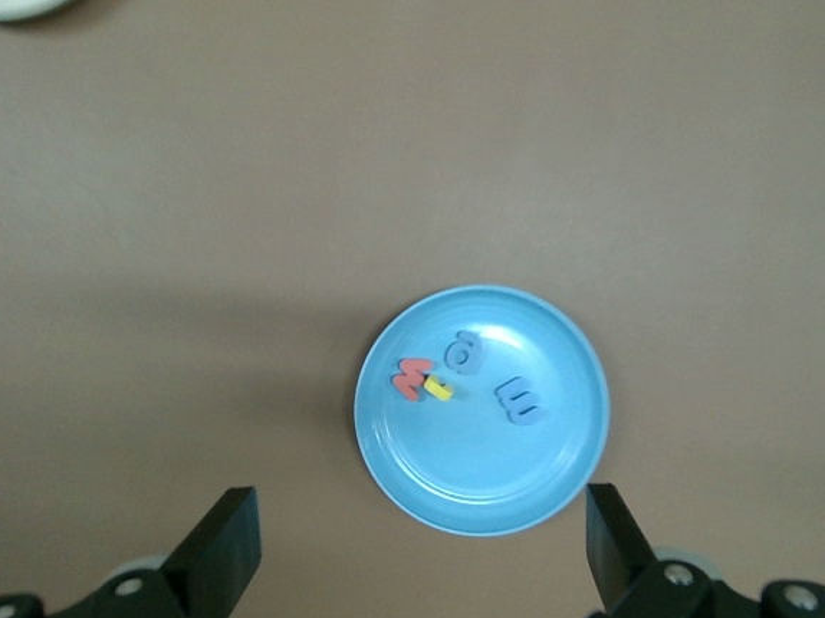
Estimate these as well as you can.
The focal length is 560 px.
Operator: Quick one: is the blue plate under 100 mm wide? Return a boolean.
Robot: false
